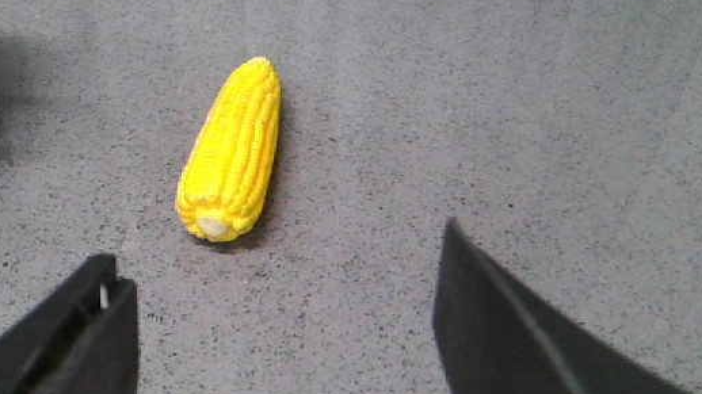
If the corn must end up exactly halfway across the photo, which way does it travel, left or right? -> Right
If this photo were mirrored side-to-side, on which side of centre would the corn be: right or left? -> Right
